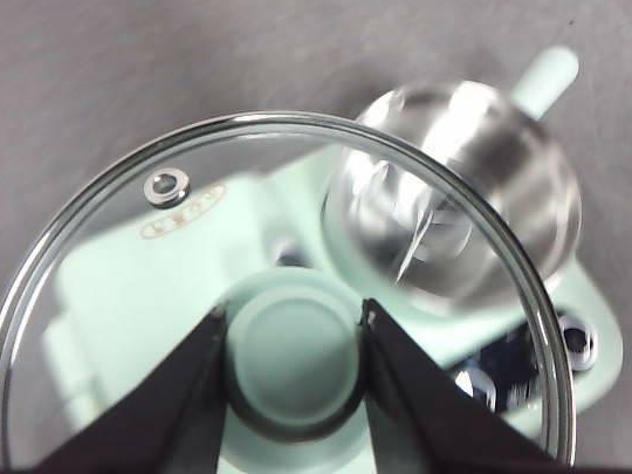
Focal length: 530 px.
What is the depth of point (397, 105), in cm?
35.0
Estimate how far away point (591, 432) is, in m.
0.422
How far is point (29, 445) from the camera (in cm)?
36.5
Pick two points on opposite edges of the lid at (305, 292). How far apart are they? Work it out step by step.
Actual size ≈ 15.3 cm
Edge pixels: (9, 292), (544, 292)
Size in the image = 544 − 9 = 535 px
